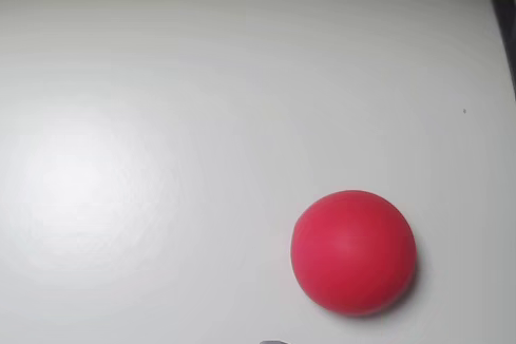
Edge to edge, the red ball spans 6 cm.
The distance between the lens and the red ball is 25 cm.
